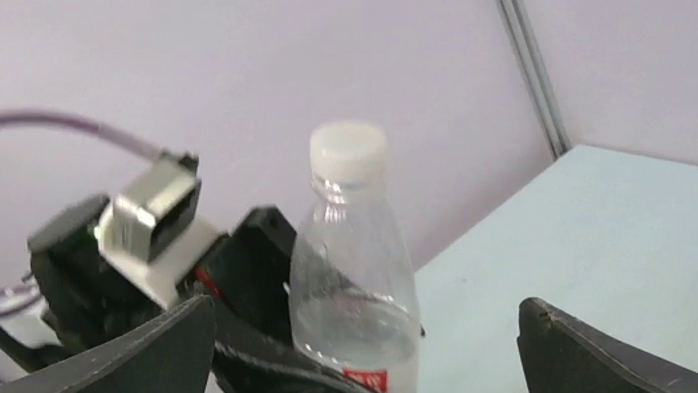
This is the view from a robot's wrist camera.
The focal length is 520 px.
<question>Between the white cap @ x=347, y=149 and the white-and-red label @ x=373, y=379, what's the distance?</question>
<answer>That's roughly 12.2 centimetres.</answer>
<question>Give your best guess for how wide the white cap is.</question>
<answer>The white cap: about 3.1 centimetres.</answer>
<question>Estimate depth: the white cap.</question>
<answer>It's 21.0 centimetres away.</answer>
